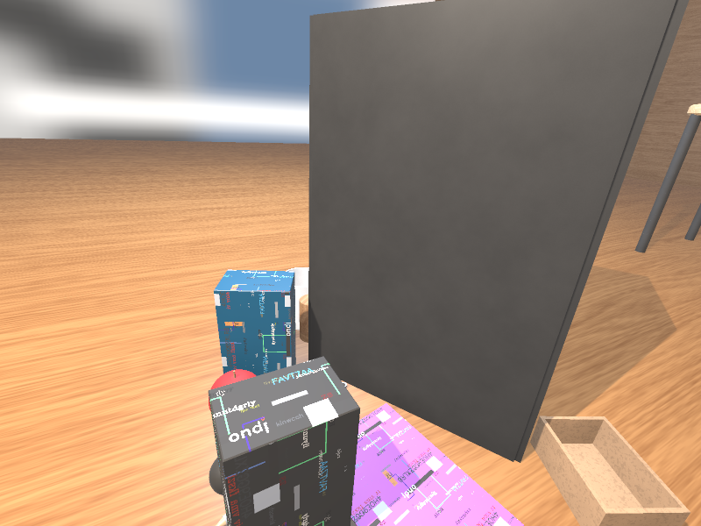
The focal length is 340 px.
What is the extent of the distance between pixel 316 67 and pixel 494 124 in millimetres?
205

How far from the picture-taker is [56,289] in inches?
28.49

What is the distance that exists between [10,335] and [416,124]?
2.409 feet

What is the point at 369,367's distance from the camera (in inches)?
18.94

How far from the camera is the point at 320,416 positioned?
0.233 meters

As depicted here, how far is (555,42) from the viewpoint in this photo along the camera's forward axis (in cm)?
26.8

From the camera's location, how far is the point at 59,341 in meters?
0.569

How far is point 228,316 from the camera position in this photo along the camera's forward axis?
16.99 inches

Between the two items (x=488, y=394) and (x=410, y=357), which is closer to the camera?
(x=488, y=394)

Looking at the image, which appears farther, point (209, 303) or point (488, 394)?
point (209, 303)

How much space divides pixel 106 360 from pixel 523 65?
0.664 metres

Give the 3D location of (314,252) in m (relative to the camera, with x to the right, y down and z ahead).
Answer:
(-0.050, -0.015, 0.466)

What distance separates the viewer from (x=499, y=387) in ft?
1.269

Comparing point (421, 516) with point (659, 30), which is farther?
point (421, 516)

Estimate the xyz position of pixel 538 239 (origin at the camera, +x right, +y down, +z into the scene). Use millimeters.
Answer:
(177, -22, 318)

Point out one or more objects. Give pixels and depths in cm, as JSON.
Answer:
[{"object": "tray", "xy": [605, 473], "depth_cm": 39.7}, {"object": "box", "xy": [257, 320], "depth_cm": 43.6}]

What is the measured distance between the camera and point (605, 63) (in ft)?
0.844

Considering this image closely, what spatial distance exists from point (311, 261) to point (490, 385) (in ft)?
0.893
